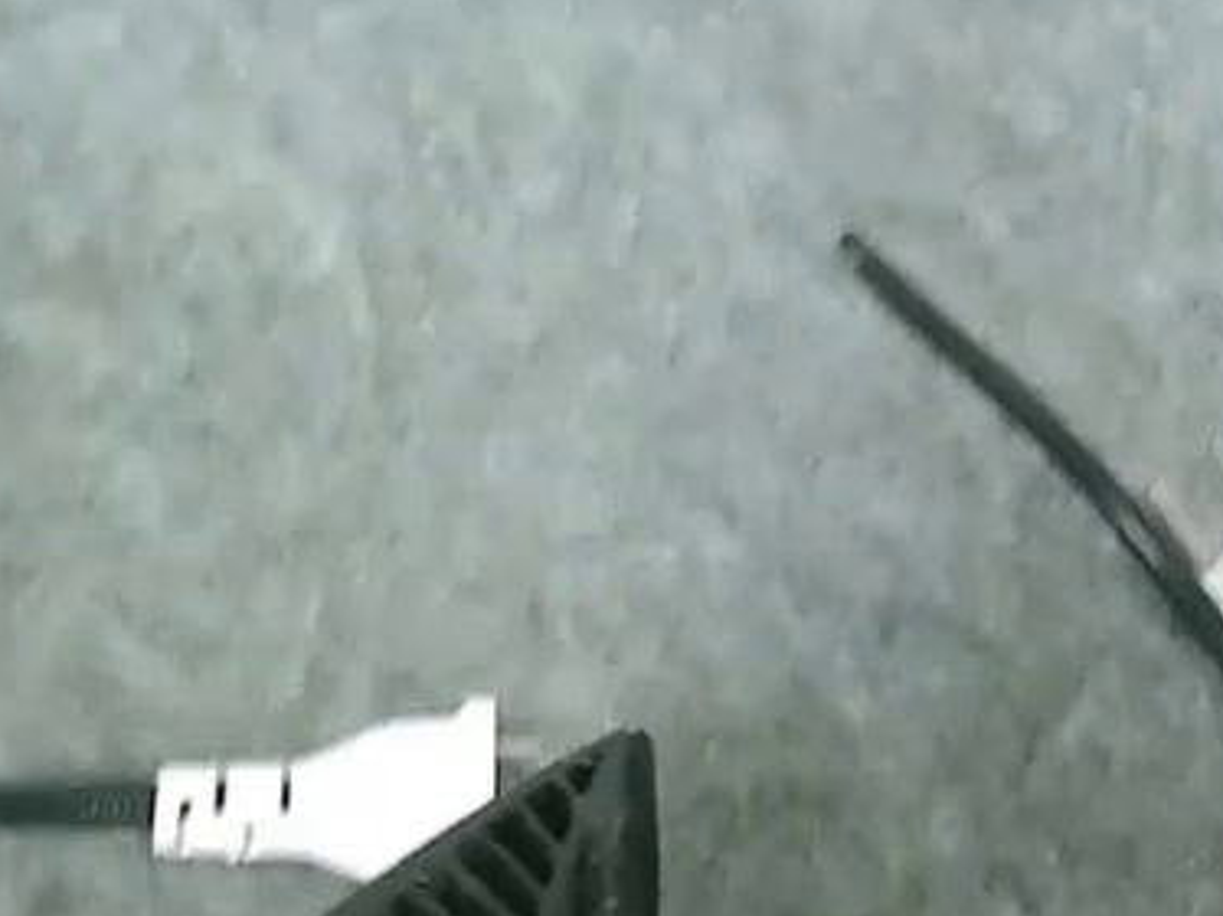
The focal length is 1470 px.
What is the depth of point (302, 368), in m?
0.194
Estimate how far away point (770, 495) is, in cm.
21.3
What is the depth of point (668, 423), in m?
0.211
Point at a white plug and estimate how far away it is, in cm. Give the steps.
Pixel: (361, 806)
Edge pixels: (318, 752), (344, 873)
Size in the image = √((344 − 318)² + (873 − 752)²) = 124 px
Real size ≈ 1.5 cm
Distance = focal length × real size ÷ size in the image = 1470 × 1.5 ÷ 124 = 17.8 cm
